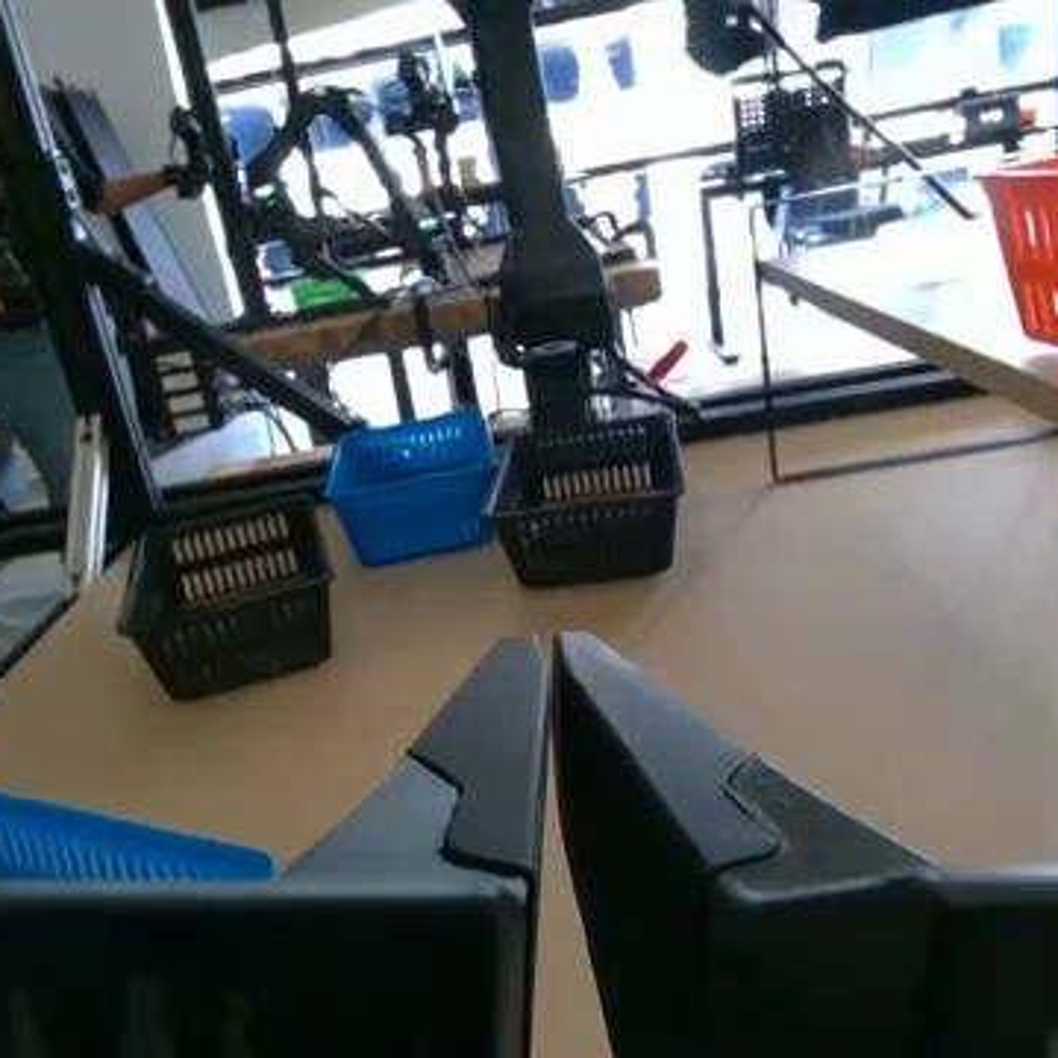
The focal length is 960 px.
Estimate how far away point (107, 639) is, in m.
0.62
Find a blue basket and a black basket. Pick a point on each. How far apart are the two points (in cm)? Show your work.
Blue basket: at (442, 480), depth ~ 63.6 cm
Black basket: at (180, 627), depth ~ 51.1 cm
Offset across the image ~ 16.0 cm
Depth offset = 63.6 - 51.1 = 12.5 cm
Distance = sqrt(offset across the image**2 + depth offset**2) = sqrt(16.0**2 + 12.5**2) = 20.3 cm
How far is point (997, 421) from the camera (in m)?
0.69
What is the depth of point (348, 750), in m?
0.44
